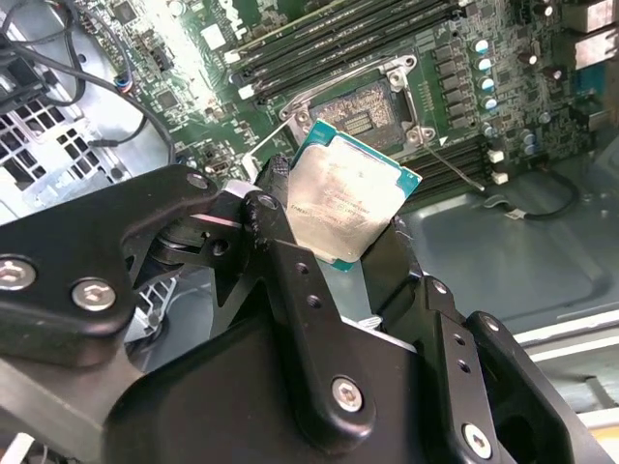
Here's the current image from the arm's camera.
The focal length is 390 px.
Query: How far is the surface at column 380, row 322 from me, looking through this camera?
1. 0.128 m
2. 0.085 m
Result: 1.
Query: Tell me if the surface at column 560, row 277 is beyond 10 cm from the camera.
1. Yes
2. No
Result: 1.
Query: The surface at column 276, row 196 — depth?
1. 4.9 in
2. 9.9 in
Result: 1.
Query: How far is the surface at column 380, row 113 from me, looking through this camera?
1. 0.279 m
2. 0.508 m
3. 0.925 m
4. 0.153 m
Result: 1.
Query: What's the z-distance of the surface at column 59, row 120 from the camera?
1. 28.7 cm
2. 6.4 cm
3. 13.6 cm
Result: 1.
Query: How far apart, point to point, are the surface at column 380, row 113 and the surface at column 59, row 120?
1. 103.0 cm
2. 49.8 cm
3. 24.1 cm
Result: 3.
